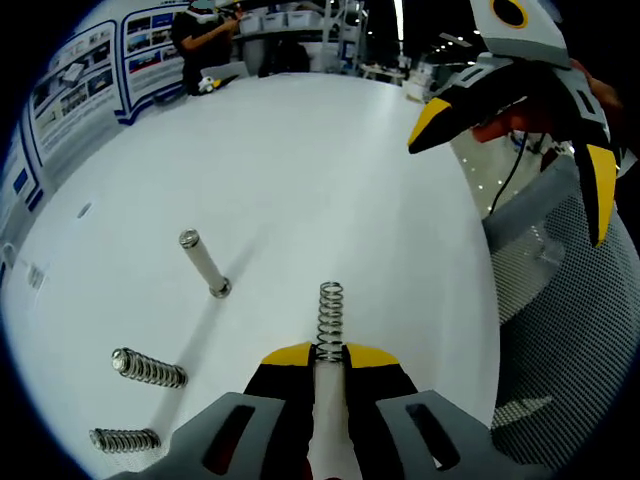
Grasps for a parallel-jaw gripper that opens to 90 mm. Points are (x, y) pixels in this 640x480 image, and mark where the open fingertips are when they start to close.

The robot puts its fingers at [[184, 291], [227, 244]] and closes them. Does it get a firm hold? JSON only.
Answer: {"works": true}

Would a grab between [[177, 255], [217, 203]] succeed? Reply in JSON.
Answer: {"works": false, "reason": "misses"}

